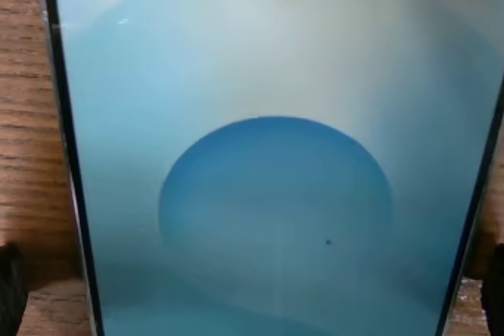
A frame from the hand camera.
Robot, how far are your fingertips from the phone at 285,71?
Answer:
about 4.4cm
